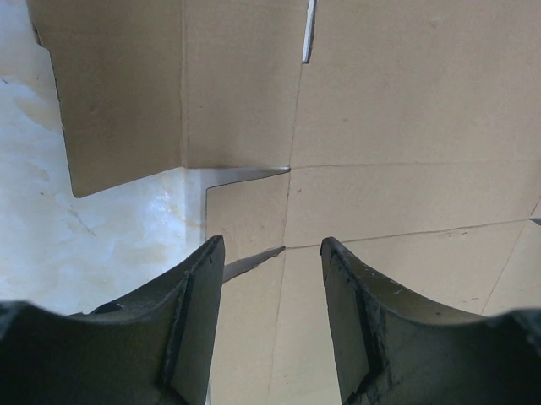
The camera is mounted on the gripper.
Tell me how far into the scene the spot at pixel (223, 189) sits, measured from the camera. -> Estimated at 19.7 cm.
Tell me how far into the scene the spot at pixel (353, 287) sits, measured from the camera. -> Estimated at 9.2 cm.
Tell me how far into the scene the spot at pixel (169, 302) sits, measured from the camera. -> Estimated at 7.8 cm.
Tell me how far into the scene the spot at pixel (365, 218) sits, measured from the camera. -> Estimated at 24.4 cm.
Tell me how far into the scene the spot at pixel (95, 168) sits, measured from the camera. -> Estimated at 16.6 cm.
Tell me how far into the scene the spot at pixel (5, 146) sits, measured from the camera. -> Estimated at 15.2 cm.
